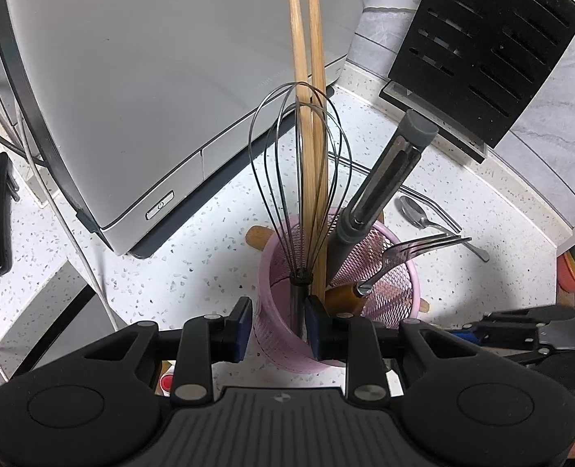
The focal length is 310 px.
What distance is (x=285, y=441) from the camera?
46 millimetres

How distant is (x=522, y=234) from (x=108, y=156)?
0.485 metres

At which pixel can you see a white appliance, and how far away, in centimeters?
[137,101], 13.7 centimeters

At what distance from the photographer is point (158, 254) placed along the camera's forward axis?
0.242 m

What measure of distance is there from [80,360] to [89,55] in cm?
11.6

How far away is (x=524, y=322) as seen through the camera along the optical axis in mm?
174

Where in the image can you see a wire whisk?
(301, 171)

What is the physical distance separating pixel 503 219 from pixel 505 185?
0.054 m

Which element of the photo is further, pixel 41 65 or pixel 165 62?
pixel 165 62

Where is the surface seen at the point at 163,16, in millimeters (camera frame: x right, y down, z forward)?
(-58, -103, 110)

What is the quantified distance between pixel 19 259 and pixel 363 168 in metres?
0.376

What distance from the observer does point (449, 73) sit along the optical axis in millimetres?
279

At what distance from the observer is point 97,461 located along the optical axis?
3.6 cm

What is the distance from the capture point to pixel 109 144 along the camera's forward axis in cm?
13.8

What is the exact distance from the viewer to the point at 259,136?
318mm

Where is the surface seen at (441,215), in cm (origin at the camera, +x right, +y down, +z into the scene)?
(18.0, -2.0, 32.6)

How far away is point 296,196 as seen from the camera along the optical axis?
0.979 ft

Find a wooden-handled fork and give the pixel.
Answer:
(423,244)

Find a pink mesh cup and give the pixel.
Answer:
[387,297]

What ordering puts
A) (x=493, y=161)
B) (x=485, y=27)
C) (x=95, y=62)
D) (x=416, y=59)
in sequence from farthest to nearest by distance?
1. (x=493, y=161)
2. (x=416, y=59)
3. (x=485, y=27)
4. (x=95, y=62)

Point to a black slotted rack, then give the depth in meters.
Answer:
(485, 40), 0.224 meters

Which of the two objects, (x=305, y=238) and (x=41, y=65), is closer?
(x=41, y=65)
